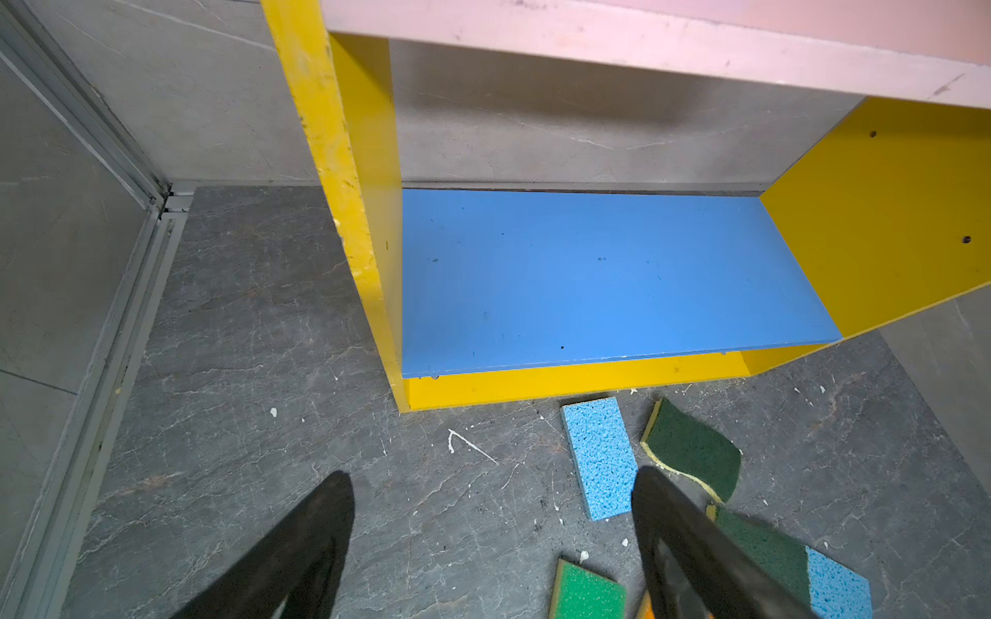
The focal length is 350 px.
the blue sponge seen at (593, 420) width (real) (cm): 7.4
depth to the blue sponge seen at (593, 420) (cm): 43.8
